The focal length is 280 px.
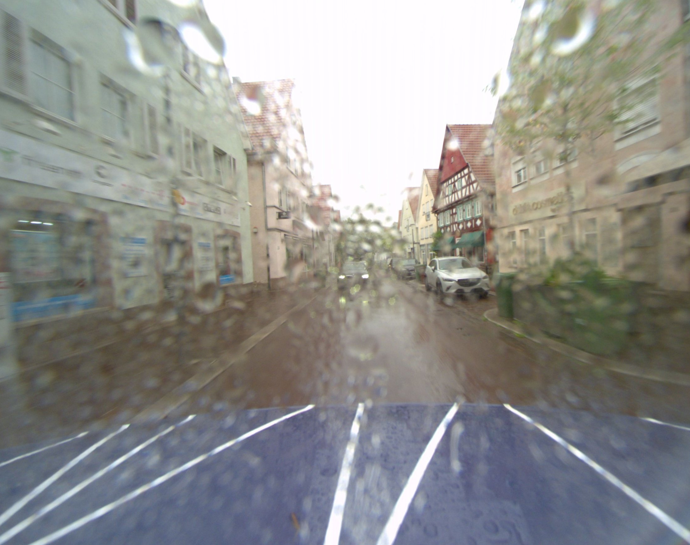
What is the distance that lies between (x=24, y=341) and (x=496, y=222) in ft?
70.6

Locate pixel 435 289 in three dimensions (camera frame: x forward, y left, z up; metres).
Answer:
(11.37, -3.73, -0.70)

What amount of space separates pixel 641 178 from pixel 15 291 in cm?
1141

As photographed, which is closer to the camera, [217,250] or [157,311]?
[157,311]

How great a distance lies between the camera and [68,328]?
5.30 meters

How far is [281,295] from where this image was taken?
14.4 m

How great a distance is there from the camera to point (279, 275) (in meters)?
15.7

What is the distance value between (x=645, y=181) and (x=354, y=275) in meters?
11.7

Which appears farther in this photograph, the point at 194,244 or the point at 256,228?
the point at 256,228

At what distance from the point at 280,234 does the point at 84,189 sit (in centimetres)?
1072

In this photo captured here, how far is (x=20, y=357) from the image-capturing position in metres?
4.65

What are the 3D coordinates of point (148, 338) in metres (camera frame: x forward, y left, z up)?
(6.83, 4.44, -1.49)

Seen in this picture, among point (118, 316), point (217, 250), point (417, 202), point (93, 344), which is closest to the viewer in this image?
point (93, 344)

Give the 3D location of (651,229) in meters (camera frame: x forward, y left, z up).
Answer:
(8.01, -9.40, 1.32)

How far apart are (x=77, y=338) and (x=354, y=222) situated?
68662 mm

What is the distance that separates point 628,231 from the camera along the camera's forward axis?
7.95m

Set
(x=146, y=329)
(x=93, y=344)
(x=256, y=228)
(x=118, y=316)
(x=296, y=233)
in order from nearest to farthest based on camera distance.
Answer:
(x=93, y=344), (x=118, y=316), (x=146, y=329), (x=256, y=228), (x=296, y=233)

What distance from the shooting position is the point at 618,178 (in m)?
7.93

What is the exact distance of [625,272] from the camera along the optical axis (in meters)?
8.04

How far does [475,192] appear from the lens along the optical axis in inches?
785

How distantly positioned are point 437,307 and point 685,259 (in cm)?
624

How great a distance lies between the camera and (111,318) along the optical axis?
20.0 ft
